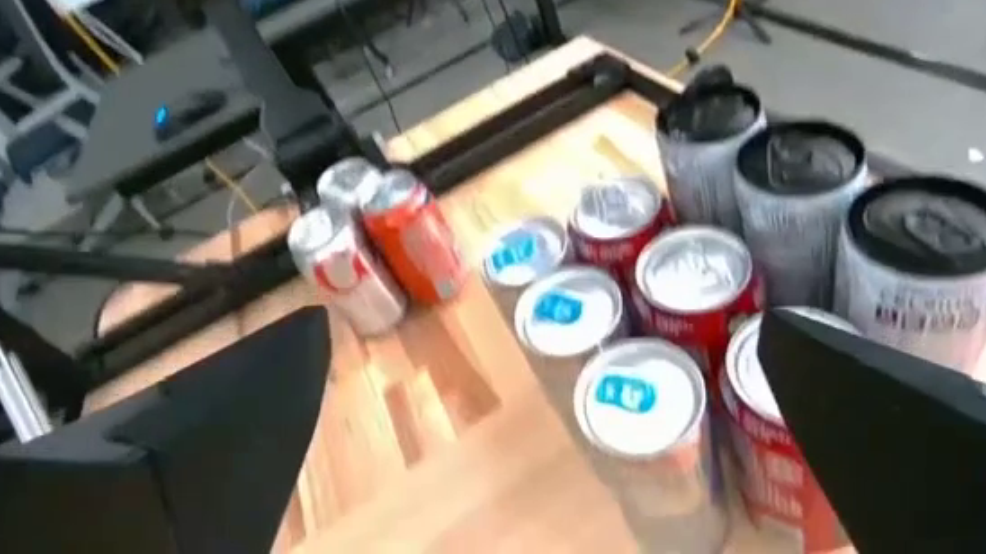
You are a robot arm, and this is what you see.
If someone wrongly assumed the silver can at column 931, row 236 and the silver-topped red can at column 623, row 214 were equally far from the camera, would they overestimate or underestimate how big the silver can at column 931, row 236 is compared with the silver-topped red can at column 623, row 214?
Answer: overestimate
Swiping on a touchscreen showing this image from the silver can at column 931, row 236 straight over to the silver-topped red can at column 623, row 214, would the swipe go right or left?
Answer: left
If you read the photo like a line of Hebrew text, does the silver can at column 931, row 236 come before or after the middle?
Answer: before
Is it false that the silver-topped red can at column 623, row 214 is closer to the camera than the silver can at column 931, row 236?
Answer: yes
